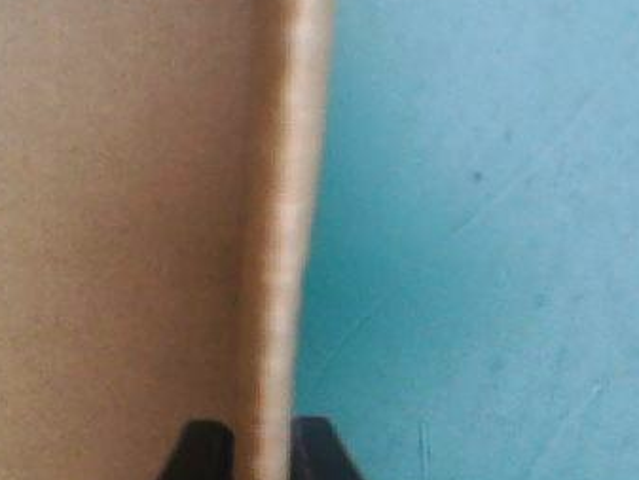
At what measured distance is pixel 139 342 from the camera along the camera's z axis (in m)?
0.177

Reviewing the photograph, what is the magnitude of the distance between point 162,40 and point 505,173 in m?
0.070

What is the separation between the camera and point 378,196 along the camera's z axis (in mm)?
184

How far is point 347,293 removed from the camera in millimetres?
188

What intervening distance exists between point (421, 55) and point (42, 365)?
94 mm

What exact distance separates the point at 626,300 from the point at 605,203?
0.020 m

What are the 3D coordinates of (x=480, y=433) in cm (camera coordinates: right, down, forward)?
(3.2, 3.9, 19.3)

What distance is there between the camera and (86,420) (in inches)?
7.04

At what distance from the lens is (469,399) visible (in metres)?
0.192

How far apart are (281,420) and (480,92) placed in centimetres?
9.7

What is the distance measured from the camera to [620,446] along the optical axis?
0.194 meters

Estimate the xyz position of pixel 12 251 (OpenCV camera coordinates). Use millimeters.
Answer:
(-59, 2, 175)

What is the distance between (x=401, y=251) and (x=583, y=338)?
40 mm

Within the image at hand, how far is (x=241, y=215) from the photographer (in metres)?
0.174

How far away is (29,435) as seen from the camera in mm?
179

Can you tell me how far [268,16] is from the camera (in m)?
0.169

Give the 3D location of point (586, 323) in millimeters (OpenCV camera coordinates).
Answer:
(52, 16, 190)

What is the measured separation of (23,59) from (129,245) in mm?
39
